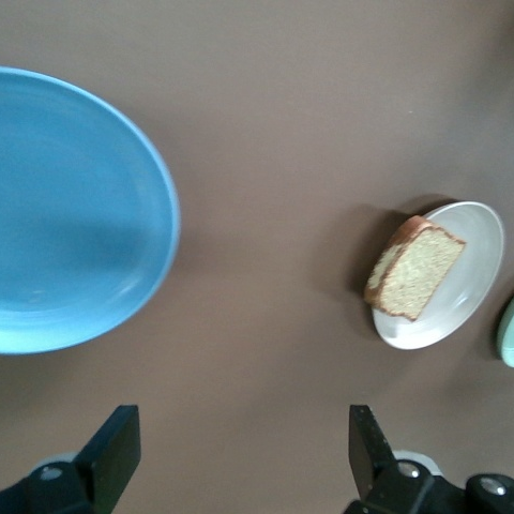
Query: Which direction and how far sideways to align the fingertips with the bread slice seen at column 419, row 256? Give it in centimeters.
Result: right: 16.0
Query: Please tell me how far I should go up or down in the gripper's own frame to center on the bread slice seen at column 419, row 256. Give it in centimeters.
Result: up: 4.5
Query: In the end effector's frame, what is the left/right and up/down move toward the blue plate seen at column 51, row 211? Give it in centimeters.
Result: left: 14.6 and up: 8.6
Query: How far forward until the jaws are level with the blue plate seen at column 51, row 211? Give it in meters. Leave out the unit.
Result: 0.136
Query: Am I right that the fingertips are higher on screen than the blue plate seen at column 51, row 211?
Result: No.
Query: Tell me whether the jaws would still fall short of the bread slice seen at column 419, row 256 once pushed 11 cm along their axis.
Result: Yes.
